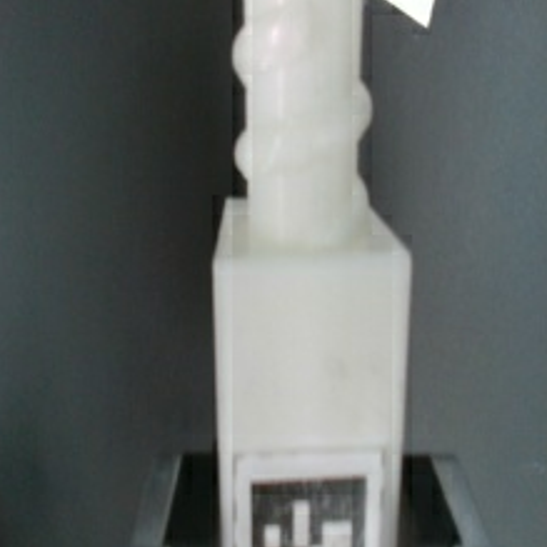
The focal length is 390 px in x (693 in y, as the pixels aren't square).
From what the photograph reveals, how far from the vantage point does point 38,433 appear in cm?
13.6

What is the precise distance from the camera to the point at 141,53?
116mm

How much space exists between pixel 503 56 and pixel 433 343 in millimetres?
55

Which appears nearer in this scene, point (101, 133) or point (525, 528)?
point (101, 133)

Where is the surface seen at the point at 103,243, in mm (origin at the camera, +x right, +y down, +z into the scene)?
(-54, -5, 125)

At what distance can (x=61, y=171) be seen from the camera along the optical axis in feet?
0.397

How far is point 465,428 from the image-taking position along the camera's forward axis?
141mm

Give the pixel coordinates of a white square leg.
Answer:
(305, 320)

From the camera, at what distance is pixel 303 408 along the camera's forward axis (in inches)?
2.64

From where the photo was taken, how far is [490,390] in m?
0.139

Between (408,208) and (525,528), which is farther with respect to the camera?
(525,528)

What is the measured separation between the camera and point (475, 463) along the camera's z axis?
0.144 m

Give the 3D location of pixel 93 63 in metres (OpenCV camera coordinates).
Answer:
(-0.053, -0.035, 0.116)

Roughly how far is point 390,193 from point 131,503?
4.26 inches

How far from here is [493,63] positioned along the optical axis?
0.395 ft

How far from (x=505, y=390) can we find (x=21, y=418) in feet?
0.550

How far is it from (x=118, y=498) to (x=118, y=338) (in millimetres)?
35
